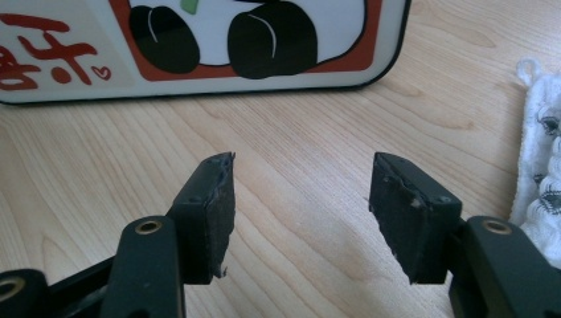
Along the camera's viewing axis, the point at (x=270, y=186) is 16 centimeters out.
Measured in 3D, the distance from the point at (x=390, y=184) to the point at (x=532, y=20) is 19 centimeters.
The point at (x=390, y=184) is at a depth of 9 centimeters.
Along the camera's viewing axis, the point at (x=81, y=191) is 18 centimeters out.
